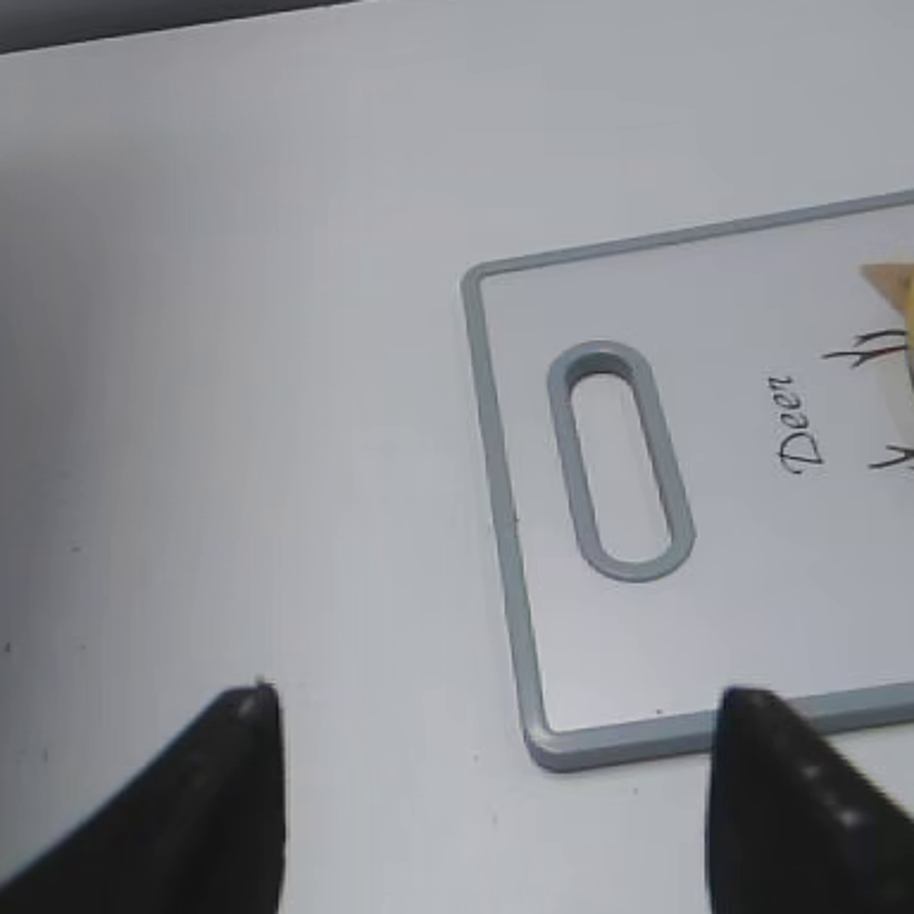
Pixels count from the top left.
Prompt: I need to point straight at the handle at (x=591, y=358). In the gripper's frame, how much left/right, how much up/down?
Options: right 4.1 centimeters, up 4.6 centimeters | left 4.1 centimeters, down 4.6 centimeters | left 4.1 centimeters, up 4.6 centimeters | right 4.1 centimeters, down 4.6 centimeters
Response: right 4.1 centimeters, down 4.6 centimeters

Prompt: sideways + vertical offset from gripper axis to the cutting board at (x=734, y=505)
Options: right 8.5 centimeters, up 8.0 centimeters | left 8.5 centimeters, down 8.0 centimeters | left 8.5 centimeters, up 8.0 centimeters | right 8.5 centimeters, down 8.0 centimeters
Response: right 8.5 centimeters, down 8.0 centimeters

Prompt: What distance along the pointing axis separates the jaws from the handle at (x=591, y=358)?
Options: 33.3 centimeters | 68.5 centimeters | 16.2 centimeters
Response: 33.3 centimeters

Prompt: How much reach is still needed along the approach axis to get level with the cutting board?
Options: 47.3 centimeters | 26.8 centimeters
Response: 26.8 centimeters

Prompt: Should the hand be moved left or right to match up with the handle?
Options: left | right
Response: right

